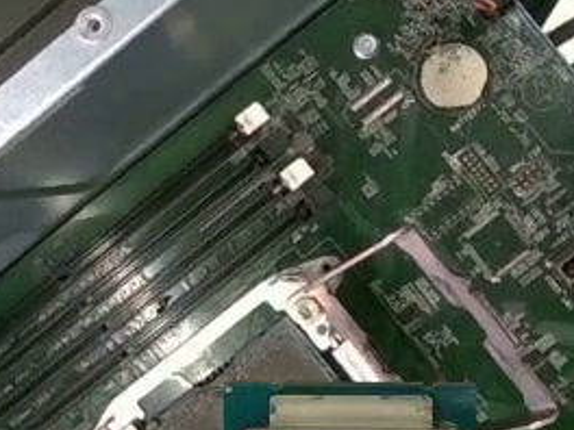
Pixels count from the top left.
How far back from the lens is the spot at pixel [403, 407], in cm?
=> Somewhere near 15.3 centimeters.
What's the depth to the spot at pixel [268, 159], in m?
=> I'd estimate 0.252 meters.
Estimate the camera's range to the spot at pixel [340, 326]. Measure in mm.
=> I'd say 258 millimeters.
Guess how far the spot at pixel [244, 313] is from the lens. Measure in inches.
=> Roughly 10.6 inches.
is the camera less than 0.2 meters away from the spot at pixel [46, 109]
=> yes
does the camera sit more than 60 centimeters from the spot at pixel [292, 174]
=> no
